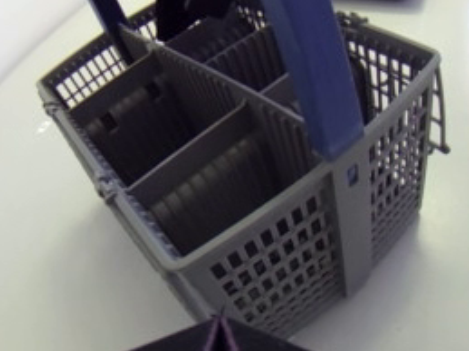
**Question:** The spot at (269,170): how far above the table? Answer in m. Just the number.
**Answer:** 0.061

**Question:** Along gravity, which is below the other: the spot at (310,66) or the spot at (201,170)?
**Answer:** spot at (201,170)

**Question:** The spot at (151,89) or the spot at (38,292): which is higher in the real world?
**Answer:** spot at (151,89)

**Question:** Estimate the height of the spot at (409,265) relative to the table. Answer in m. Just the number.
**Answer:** 0.000

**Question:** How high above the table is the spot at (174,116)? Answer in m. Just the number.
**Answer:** 0.061

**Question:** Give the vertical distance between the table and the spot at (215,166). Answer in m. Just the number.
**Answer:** 0.078

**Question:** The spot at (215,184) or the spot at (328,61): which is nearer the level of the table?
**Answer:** spot at (215,184)

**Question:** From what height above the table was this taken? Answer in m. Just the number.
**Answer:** 0.225

